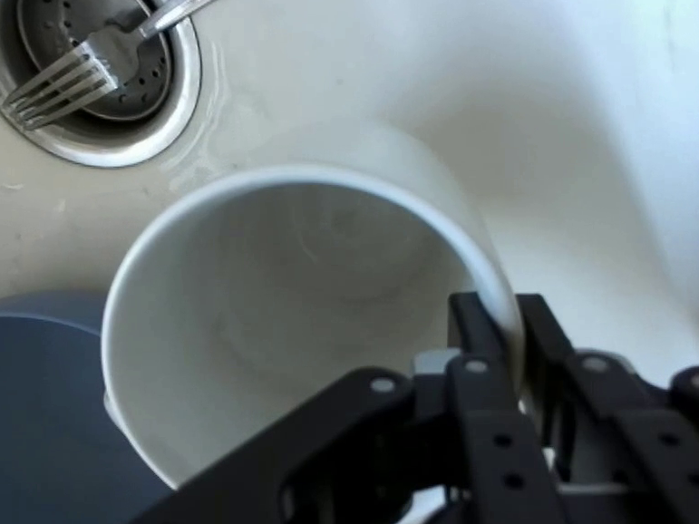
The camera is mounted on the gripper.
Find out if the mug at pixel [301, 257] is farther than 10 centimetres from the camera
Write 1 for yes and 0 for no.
1

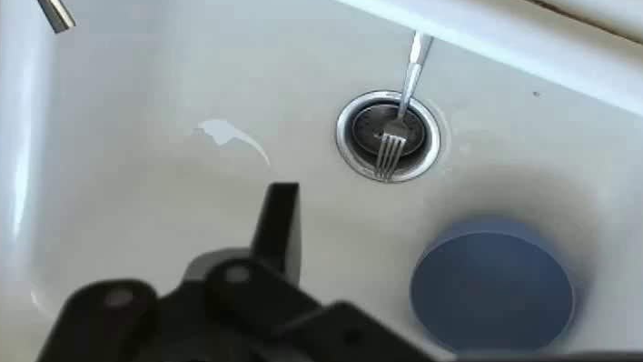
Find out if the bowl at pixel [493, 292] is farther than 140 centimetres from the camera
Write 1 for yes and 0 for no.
0

